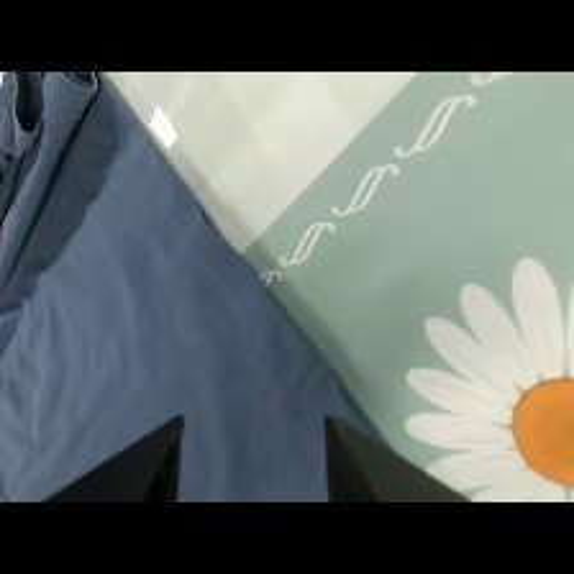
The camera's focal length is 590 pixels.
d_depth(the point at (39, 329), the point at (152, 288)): 7.1 cm.
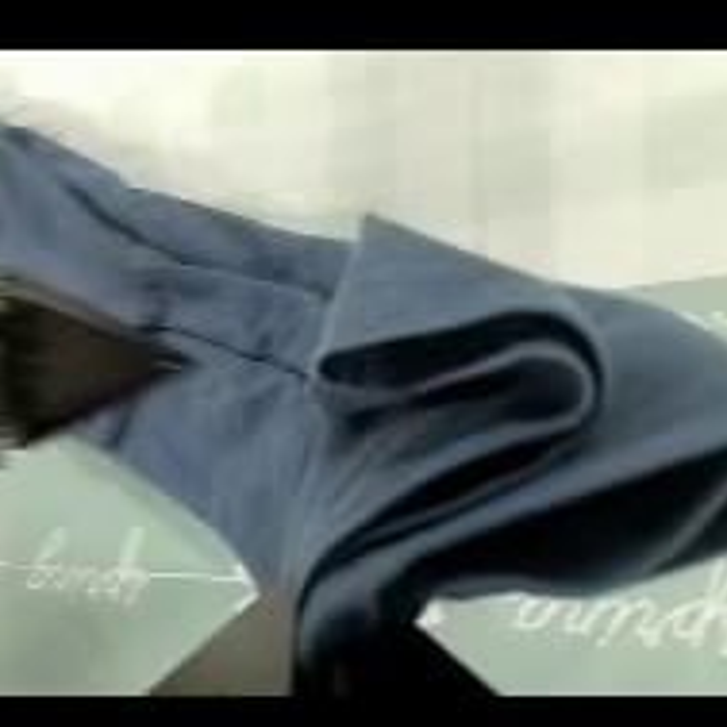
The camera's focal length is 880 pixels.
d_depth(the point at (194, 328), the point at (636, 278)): 8.4 cm.
